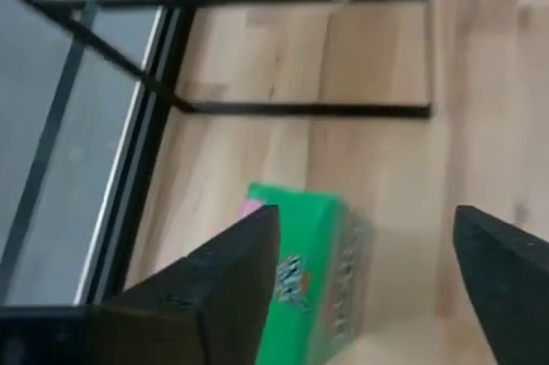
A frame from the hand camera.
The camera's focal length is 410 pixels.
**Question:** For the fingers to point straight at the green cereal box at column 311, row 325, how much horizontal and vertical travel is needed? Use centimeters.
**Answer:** 1.8 to the left, 6.2 down

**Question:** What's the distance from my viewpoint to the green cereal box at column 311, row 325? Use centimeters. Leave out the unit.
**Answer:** 15.8

